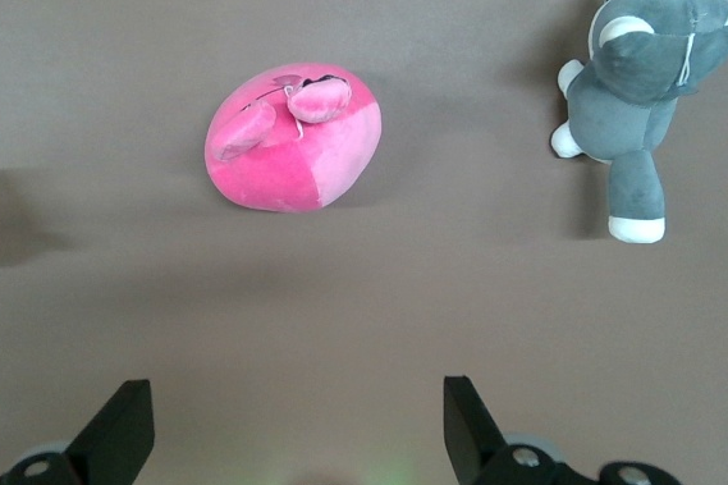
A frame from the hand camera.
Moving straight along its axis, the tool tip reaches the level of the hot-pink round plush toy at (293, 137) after 28 centimeters.
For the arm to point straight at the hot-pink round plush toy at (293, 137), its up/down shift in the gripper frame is 9 centimeters up.
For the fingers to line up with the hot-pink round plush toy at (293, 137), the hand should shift 2 centimeters to the left.
